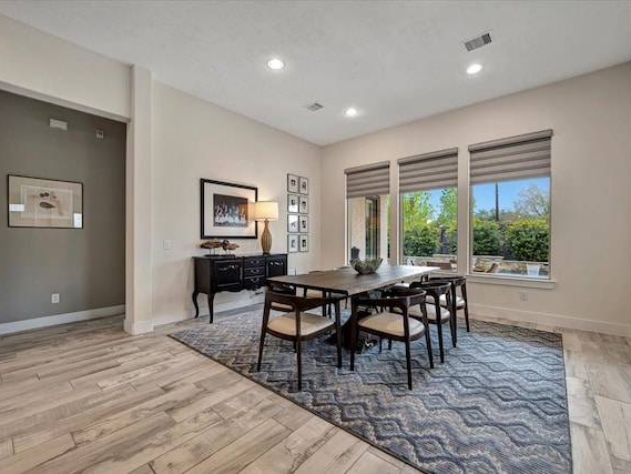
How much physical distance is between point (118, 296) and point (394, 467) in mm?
4328

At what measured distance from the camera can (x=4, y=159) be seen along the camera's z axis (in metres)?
3.30

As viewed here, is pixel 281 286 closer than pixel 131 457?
No

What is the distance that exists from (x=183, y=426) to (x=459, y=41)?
13.0ft

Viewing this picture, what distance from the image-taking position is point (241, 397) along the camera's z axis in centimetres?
206

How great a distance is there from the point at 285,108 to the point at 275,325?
11.0 feet

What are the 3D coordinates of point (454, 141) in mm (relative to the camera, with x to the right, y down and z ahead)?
(2101, -1449, 4533)

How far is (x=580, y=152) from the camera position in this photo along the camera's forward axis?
11.9ft

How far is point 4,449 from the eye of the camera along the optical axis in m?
1.53

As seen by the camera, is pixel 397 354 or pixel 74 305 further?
pixel 74 305

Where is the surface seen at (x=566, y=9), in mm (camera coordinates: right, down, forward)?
(2118, -1924, 2553)

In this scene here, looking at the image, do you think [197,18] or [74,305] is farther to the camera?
[74,305]

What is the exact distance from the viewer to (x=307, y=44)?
2.96 m

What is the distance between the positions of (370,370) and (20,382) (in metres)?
2.77

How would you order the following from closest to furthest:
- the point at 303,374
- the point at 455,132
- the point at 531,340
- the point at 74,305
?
the point at 303,374 < the point at 531,340 < the point at 74,305 < the point at 455,132

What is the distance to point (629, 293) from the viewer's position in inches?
132

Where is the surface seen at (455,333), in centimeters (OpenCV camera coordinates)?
(142, 98, 303)

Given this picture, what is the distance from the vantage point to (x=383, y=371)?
247cm

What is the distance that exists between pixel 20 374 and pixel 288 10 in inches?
148

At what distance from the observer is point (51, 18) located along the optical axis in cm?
259

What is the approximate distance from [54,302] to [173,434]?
3.25 metres

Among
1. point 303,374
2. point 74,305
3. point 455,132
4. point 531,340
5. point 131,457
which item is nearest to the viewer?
point 131,457

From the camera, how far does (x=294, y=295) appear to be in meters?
2.34
